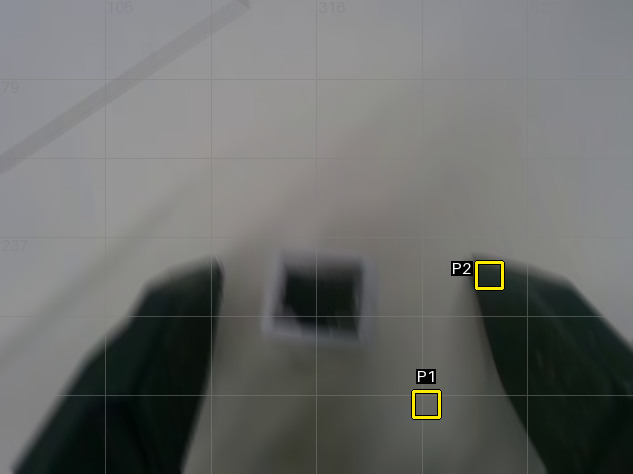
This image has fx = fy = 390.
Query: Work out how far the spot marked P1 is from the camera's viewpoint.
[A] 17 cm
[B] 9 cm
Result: B
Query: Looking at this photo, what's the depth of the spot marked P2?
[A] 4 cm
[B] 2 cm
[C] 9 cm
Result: C
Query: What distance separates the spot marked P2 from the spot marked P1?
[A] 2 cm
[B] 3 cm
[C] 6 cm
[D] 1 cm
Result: B
